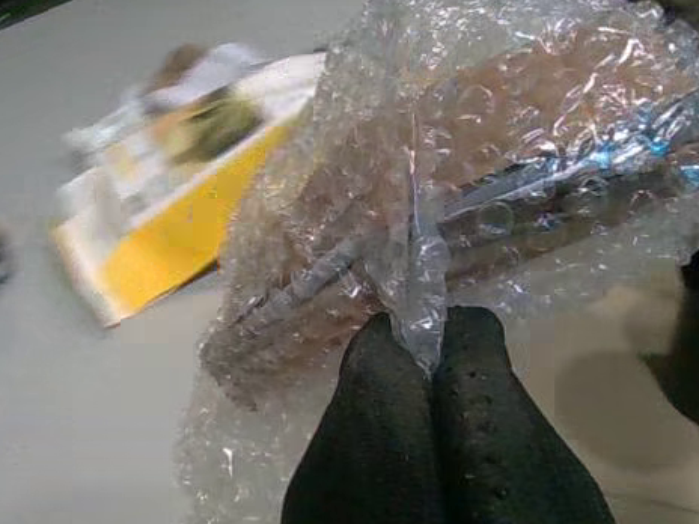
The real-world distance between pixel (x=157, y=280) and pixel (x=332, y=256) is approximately 19.5cm.
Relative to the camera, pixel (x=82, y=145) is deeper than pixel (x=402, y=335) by 31.7cm.
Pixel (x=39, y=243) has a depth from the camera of 34.7cm.
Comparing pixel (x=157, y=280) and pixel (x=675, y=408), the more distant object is pixel (x=675, y=408).
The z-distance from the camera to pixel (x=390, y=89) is 11.1cm.
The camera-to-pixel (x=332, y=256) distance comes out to 10.7cm.
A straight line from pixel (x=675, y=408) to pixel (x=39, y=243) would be 96.6cm long.
